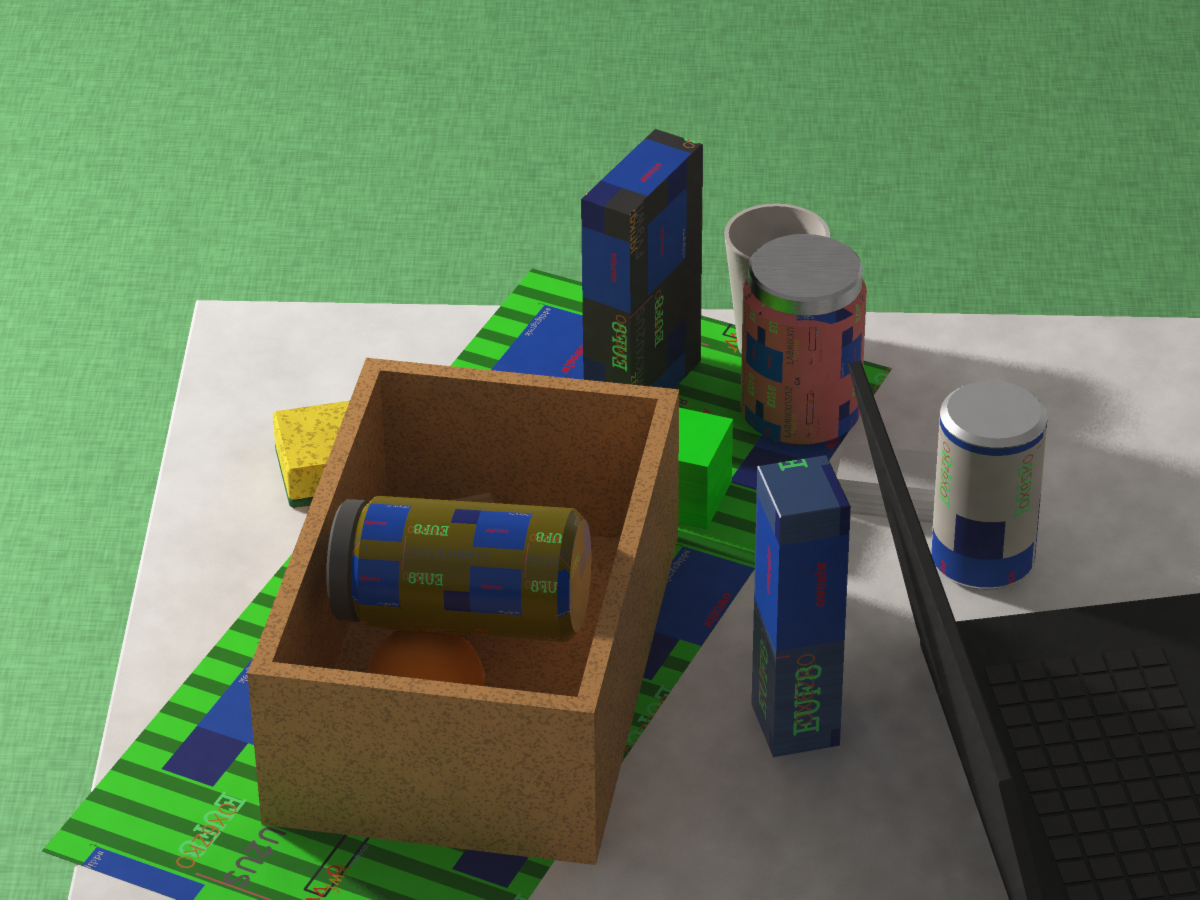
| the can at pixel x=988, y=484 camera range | 2.24 m |
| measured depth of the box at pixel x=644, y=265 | 2.35 m |
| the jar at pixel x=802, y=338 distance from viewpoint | 2.35 m |
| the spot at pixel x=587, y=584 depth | 2.15 m |
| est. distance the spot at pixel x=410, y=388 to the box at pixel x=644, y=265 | 0.18 m |
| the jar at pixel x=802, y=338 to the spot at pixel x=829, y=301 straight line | 0.03 m |
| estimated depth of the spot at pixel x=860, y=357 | 2.39 m |
